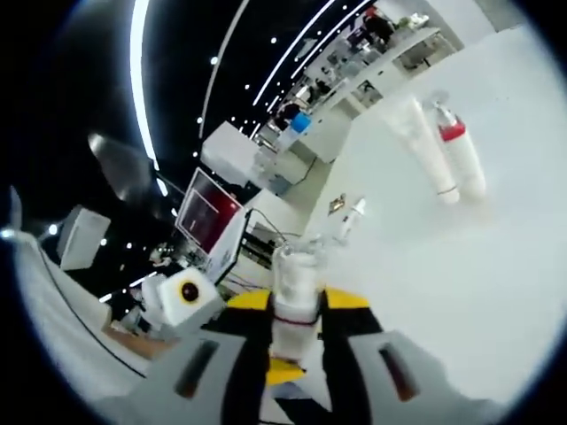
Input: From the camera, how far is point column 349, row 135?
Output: approximately 0.859 metres
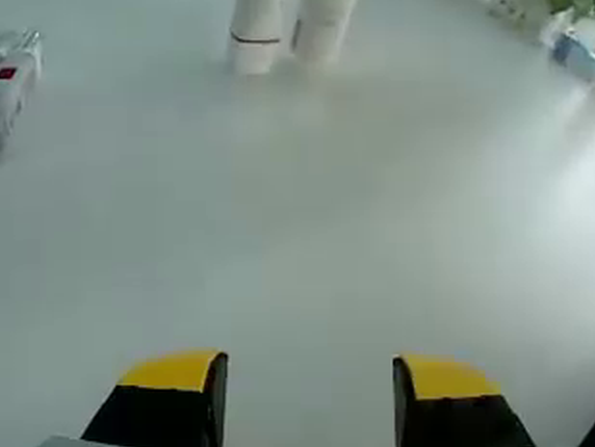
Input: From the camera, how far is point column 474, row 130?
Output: approximately 0.371 metres
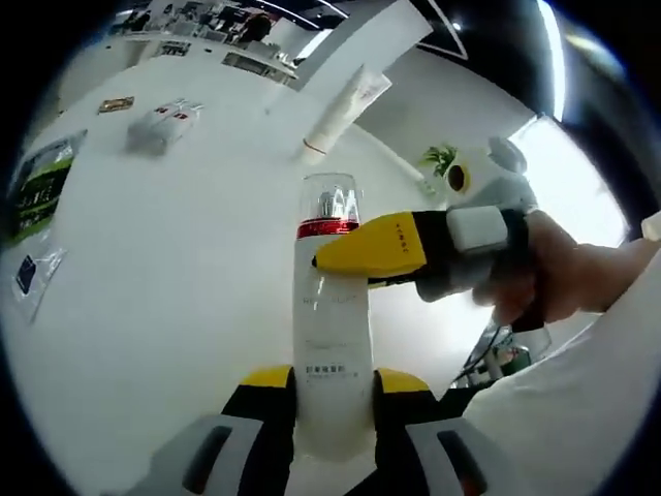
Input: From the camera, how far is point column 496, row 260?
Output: approximately 0.100 metres
